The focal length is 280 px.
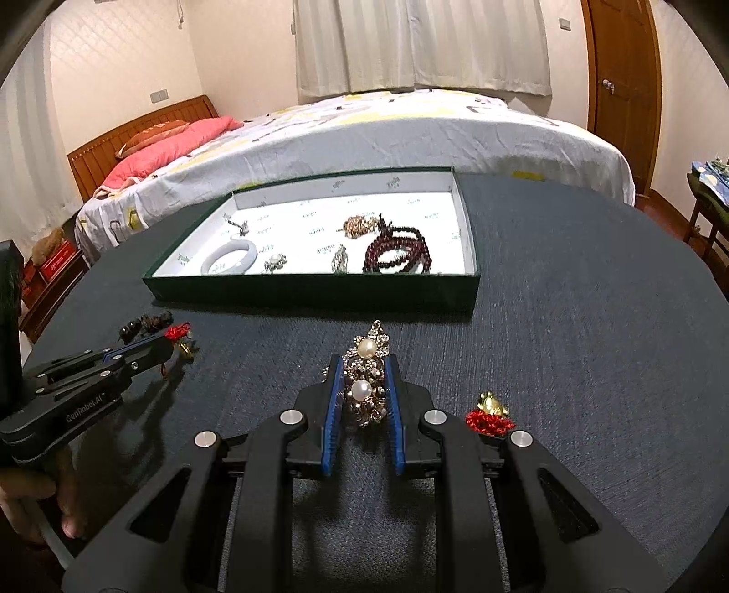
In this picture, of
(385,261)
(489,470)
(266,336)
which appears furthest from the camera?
(385,261)

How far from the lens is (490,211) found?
301 millimetres

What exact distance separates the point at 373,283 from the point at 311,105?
1725 millimetres

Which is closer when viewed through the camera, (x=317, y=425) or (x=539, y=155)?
(x=317, y=425)

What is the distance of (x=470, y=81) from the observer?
1.250 m

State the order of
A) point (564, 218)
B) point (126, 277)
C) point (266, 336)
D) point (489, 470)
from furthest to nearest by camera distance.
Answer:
point (126, 277)
point (564, 218)
point (266, 336)
point (489, 470)

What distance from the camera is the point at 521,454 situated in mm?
57

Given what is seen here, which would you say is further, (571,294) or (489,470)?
(571,294)

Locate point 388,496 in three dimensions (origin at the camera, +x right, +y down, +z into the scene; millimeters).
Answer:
(12, 98, 110)

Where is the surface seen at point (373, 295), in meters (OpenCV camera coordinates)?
(0.006, 0.001, 0.188)

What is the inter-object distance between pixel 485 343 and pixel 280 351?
13.9 cm

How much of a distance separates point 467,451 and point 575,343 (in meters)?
0.149

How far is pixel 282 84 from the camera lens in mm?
1542

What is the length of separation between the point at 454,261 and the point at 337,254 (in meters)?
0.104

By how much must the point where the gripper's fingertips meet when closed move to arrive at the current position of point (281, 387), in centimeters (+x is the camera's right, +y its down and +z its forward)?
(-5.3, 2.3, 3.7)

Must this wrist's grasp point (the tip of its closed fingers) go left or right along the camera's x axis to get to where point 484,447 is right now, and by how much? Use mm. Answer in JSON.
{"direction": "right", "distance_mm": 34}

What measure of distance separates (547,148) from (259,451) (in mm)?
575

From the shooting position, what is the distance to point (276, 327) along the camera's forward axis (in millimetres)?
205

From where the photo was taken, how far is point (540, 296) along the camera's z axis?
18.8 cm

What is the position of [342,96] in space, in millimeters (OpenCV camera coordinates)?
(-138, -1274, 1489)

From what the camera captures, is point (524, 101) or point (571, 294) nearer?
point (571, 294)

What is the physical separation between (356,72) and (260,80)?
759 millimetres

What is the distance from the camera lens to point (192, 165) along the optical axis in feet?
1.947

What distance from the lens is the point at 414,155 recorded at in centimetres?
45.9

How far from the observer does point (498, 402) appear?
0.434 feet

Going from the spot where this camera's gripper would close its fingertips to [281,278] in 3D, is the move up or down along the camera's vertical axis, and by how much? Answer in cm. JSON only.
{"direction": "up", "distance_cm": 4.8}

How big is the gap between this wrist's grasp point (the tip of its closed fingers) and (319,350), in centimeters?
6.4
